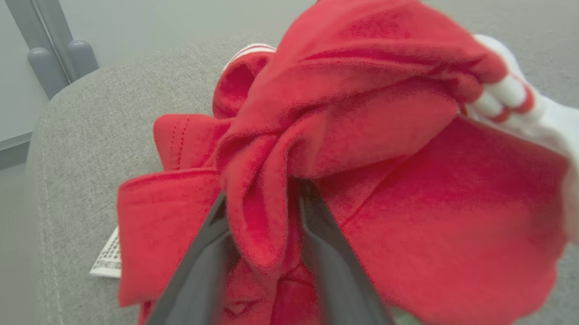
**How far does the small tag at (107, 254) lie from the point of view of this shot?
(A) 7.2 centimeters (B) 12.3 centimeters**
B

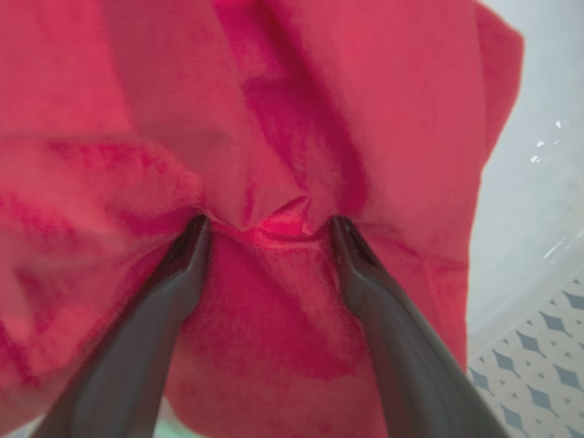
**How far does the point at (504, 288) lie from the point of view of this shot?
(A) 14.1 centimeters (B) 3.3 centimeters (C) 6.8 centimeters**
A

